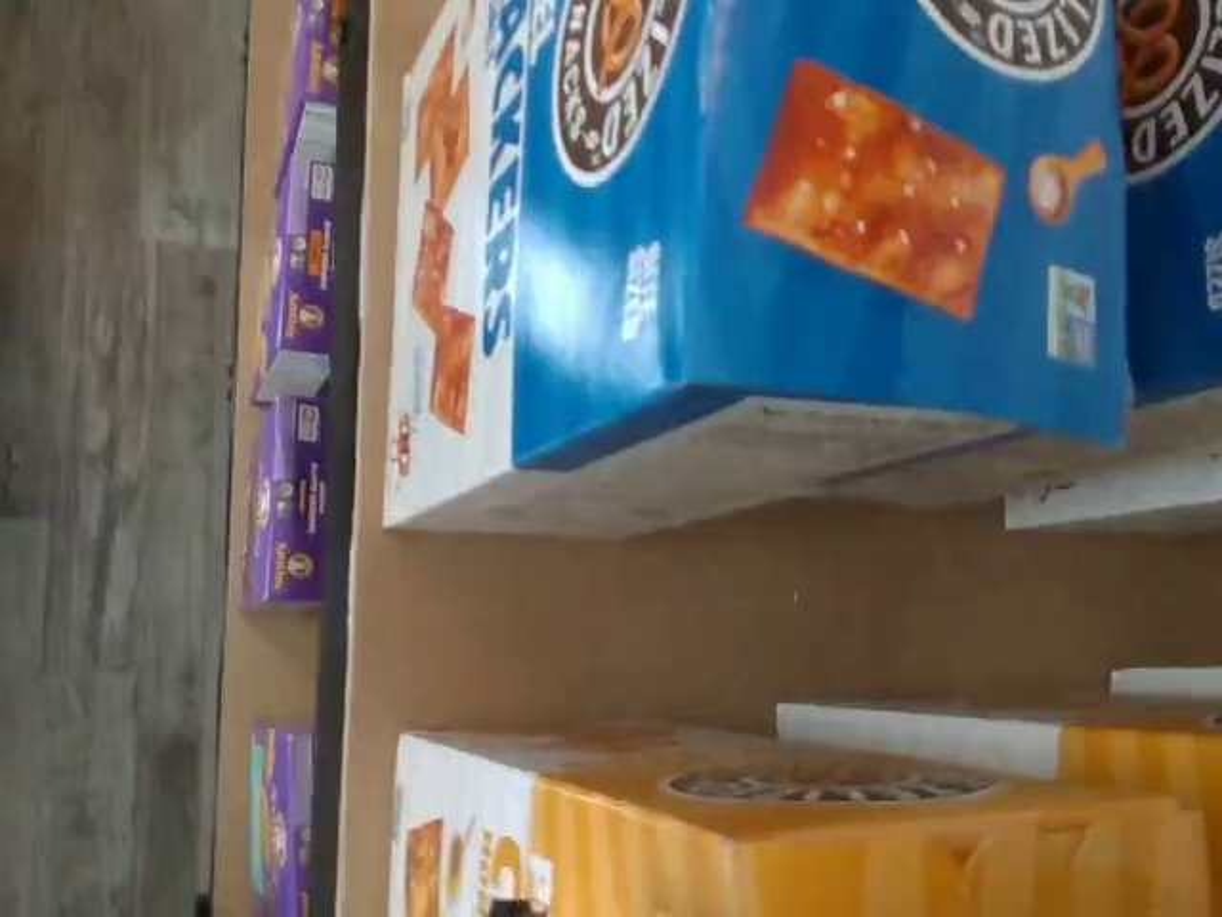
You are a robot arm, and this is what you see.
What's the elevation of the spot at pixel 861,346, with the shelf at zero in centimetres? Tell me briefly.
Measured up from the shelf, the spot at pixel 861,346 is at 21.6 centimetres.
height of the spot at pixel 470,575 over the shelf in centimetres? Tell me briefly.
The spot at pixel 470,575 is 0.0 centimetres above the shelf.
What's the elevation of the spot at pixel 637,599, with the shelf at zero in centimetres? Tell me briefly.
Measured up from the shelf, the spot at pixel 637,599 is at 0.0 centimetres.
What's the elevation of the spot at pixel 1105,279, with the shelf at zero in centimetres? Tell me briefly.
Relative to the shelf, the height of the spot at pixel 1105,279 is 21.5 centimetres.
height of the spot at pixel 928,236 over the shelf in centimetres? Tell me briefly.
Relative to the shelf, the height of the spot at pixel 928,236 is 21.8 centimetres.
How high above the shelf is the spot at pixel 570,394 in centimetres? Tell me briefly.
Relative to the shelf, the height of the spot at pixel 570,394 is 16.6 centimetres.
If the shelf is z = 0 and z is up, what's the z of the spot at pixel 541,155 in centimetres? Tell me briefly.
The spot at pixel 541,155 is 14.4 centimetres above the shelf.
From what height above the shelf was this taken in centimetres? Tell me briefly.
The camera is 33.8 centimetres above the shelf.
